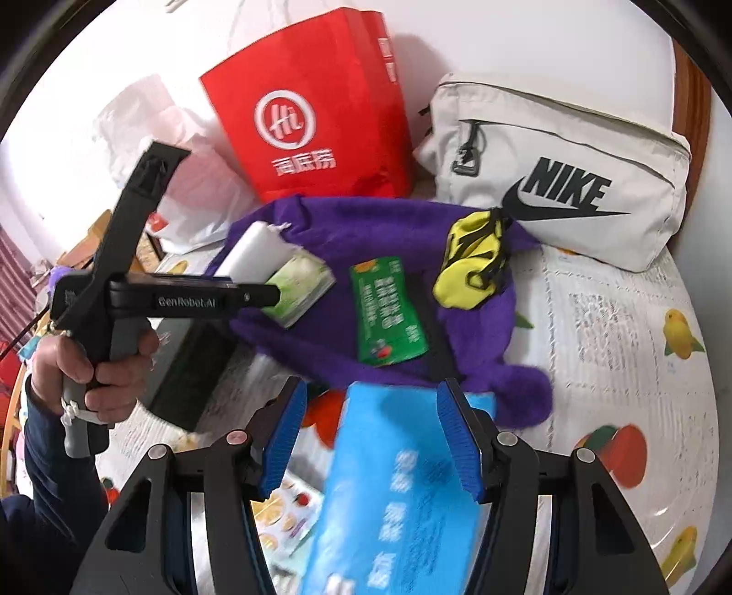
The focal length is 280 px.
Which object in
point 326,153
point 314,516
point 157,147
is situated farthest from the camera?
point 326,153

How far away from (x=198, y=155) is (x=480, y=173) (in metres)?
0.40

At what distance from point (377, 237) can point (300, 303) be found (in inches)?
4.95

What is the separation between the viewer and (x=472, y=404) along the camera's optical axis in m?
0.14

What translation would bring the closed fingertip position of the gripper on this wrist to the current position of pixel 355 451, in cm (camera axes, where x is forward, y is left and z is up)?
(1.4, 1.0, -4.1)

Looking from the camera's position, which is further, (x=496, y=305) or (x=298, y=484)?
(x=496, y=305)

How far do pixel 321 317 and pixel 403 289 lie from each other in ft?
0.28

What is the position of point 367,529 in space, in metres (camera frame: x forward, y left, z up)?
(0.113, 0.002, -0.112)

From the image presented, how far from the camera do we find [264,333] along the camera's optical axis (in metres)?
0.24

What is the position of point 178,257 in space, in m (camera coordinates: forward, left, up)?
(0.452, 0.379, 0.107)

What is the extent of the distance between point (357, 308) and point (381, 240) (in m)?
0.10

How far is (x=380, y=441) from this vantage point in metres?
0.14

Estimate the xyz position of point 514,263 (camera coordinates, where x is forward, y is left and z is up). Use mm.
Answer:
(265, -149, 51)

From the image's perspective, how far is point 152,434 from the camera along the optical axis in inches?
9.26

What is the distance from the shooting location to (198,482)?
2.36 inches

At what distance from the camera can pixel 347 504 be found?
0.12 metres

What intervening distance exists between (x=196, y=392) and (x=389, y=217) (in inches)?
11.45

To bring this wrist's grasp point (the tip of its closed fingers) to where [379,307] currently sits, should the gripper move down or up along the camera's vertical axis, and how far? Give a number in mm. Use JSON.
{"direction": "up", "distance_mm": 40}

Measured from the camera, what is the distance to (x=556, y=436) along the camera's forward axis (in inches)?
6.34

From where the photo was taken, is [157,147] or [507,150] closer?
[157,147]

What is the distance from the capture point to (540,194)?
227 millimetres

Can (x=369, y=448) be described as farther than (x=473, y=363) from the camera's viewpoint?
No

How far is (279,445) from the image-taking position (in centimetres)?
8.0

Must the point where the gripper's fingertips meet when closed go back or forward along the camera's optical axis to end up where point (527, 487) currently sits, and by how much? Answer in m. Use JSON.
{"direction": "back", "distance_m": 0.076}

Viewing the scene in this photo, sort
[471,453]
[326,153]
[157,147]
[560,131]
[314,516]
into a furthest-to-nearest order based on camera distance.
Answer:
[326,153] → [560,131] → [314,516] → [157,147] → [471,453]

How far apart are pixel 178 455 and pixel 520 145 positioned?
0.33m

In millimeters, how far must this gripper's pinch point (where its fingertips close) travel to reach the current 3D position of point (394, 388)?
35
